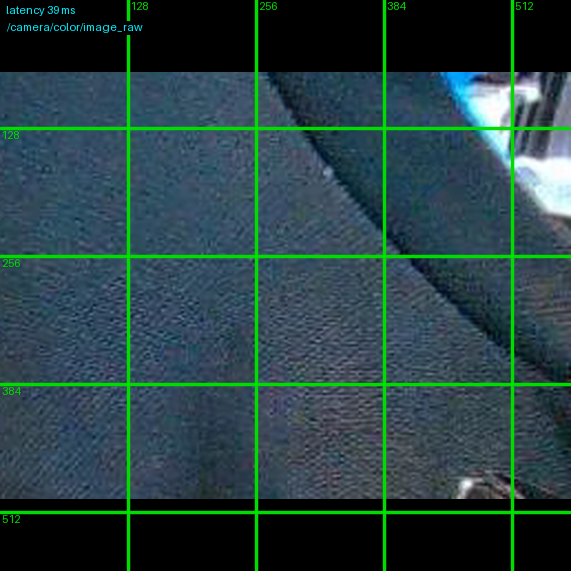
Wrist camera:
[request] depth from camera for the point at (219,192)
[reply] about 12.4 centimeters
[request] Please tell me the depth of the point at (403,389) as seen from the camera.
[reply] about 12.6 centimeters
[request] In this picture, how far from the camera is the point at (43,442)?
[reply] about 13.0 centimeters
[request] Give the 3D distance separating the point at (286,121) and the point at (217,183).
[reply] about 1.2 centimeters
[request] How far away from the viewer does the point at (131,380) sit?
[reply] about 12.9 centimeters
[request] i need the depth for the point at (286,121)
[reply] about 12.4 centimeters
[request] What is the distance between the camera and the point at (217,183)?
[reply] about 12.4 centimeters
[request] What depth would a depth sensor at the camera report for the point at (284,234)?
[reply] about 12.5 centimeters
